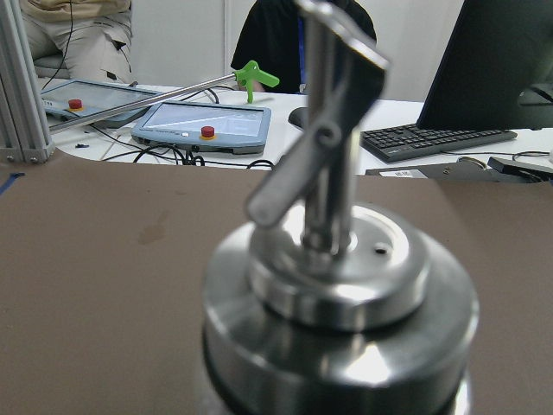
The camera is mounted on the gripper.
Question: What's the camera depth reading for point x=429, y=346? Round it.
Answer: ~14 centimeters

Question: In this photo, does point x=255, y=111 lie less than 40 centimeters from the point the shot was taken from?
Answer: No

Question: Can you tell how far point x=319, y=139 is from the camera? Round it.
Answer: ~13 centimeters

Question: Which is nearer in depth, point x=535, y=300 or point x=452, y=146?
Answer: Point x=535, y=300

